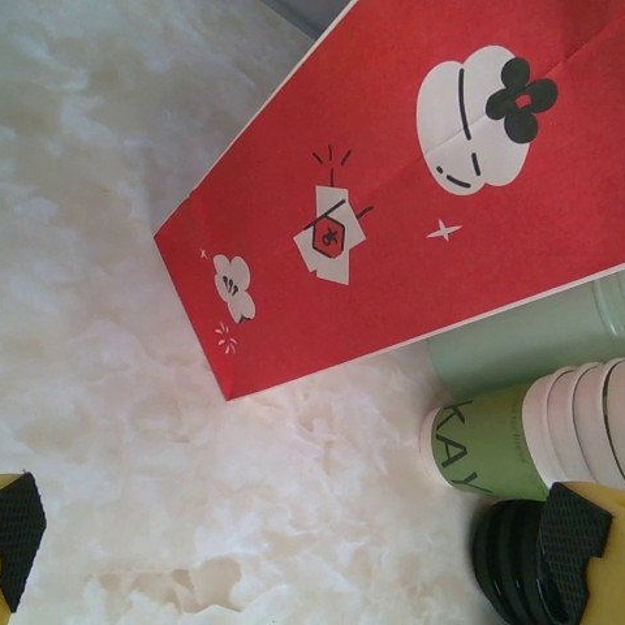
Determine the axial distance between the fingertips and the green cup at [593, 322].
~21.7 centimeters.
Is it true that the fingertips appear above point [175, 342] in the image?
No.
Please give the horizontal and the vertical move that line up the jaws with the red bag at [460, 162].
Right: 5.1 centimeters and up: 4.6 centimeters.
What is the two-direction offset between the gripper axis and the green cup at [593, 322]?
Right: 18.9 centimeters and down: 7.1 centimeters.
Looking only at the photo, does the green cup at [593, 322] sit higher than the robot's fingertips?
Yes.
